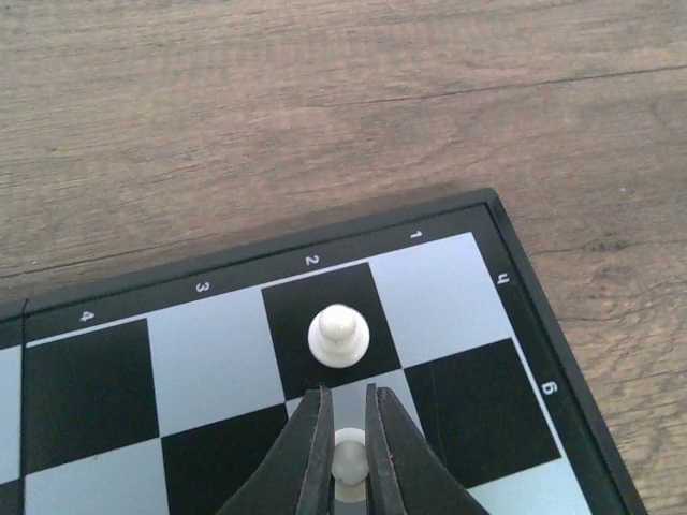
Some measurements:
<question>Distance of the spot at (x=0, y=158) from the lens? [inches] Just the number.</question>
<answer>6.0</answer>
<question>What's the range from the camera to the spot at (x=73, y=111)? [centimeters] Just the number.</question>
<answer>16.0</answer>
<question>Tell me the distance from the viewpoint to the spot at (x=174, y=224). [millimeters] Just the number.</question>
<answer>143</answer>
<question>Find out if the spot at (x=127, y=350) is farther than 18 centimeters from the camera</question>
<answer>No.</answer>
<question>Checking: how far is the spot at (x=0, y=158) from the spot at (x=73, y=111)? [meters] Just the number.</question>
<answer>0.030</answer>
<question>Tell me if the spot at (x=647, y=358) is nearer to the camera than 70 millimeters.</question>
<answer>No.</answer>
